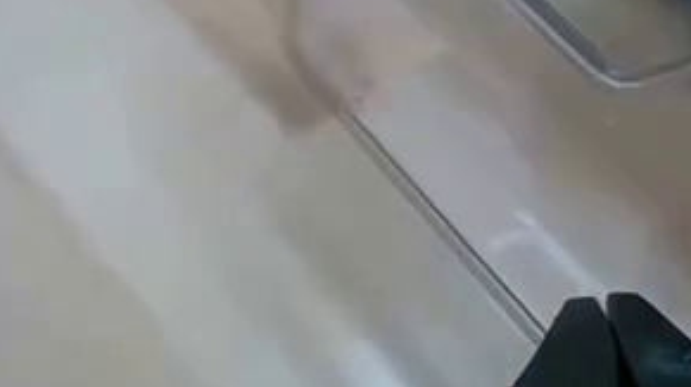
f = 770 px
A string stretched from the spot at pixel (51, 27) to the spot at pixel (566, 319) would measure 14cm.
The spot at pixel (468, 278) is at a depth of 15cm.
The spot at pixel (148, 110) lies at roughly 17cm from the camera.
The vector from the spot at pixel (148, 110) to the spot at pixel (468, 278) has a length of 8cm.
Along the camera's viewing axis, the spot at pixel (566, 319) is 9cm out.
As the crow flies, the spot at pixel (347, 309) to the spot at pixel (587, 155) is 7cm.
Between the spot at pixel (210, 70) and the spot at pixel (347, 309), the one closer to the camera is the spot at pixel (347, 309).
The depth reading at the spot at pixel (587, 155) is 17cm.
